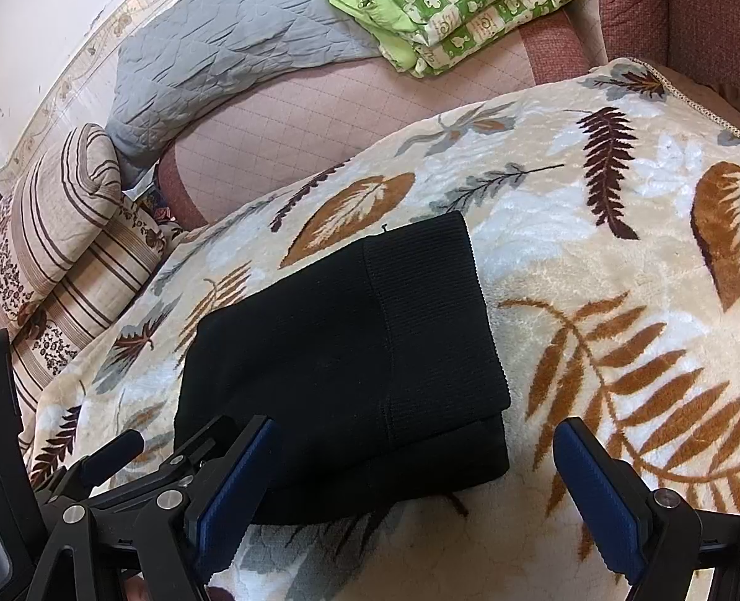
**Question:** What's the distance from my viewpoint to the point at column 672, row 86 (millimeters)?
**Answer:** 320 millimeters

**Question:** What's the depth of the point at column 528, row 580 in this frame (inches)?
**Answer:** 4.6 inches

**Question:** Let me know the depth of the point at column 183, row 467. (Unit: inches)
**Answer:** 5.3 inches

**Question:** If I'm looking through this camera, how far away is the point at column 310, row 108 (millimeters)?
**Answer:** 545 millimeters

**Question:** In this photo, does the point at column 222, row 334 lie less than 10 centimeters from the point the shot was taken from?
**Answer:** no

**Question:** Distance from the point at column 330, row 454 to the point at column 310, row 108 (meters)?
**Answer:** 0.545 meters

